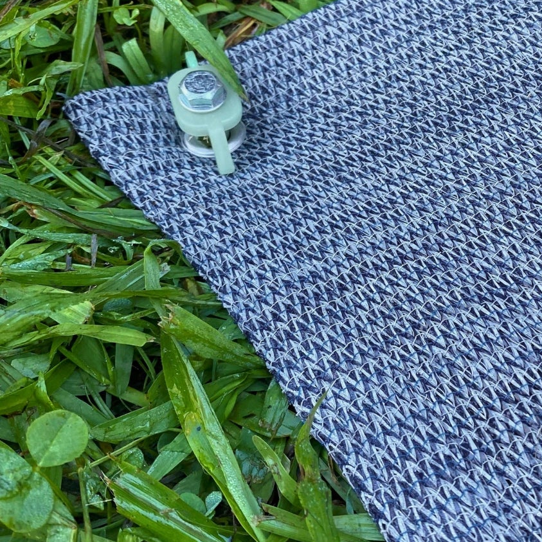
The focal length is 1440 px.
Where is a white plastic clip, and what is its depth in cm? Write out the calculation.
Location: (207, 114)
Edge pixels: (186, 58), (231, 171)
Size in the image = √((231 − 186)² + (171 − 58)²) = 122 px
Actual size ≈ 4.4 cm
Depth = focal length × actual size / size in the image = 1440 × 4.4 / 122 = 51.9 cm
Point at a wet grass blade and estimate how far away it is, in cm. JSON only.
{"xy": [207, 435], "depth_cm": 47.6}
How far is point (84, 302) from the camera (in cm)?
49.2
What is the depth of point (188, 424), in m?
0.477
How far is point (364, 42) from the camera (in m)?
0.562
